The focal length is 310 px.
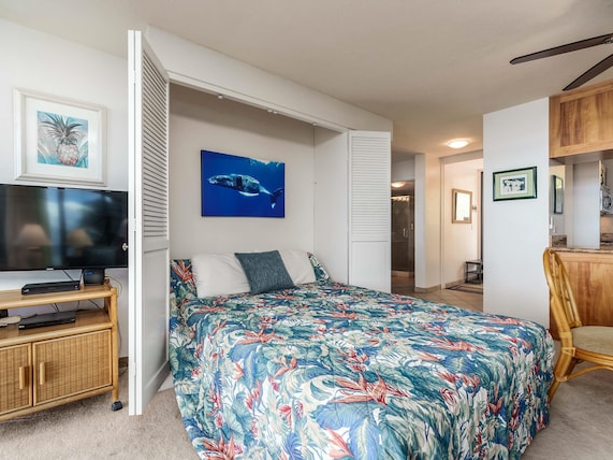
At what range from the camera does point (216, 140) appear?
3.04 m

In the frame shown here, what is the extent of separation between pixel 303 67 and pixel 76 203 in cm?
206

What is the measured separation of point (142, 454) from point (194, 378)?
1.38ft

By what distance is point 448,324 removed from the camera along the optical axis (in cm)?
171

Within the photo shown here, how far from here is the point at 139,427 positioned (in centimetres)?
179

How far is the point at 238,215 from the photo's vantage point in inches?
124

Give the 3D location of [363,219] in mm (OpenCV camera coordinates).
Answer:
(635, -113, 3455)

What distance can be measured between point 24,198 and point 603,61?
369 cm

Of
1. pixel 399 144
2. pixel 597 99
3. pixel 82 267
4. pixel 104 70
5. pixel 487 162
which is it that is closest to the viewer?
pixel 82 267

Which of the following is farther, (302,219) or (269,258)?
(302,219)

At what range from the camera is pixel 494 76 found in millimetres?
2850

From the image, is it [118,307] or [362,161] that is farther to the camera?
[362,161]

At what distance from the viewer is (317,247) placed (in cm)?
375

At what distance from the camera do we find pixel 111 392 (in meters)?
2.19

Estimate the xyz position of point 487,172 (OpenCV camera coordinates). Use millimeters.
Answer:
(2196, -694, 3733)

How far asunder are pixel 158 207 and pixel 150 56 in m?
0.92

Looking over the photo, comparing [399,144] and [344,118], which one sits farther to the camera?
[399,144]

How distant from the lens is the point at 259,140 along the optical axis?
11.0ft

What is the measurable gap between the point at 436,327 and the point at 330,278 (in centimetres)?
177

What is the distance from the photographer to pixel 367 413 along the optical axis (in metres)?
0.91

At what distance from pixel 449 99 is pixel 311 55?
5.64 ft

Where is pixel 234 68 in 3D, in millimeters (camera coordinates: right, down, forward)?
(-602, -1355, 2615)

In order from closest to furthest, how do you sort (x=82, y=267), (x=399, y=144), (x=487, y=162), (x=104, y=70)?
1. (x=82, y=267)
2. (x=104, y=70)
3. (x=487, y=162)
4. (x=399, y=144)
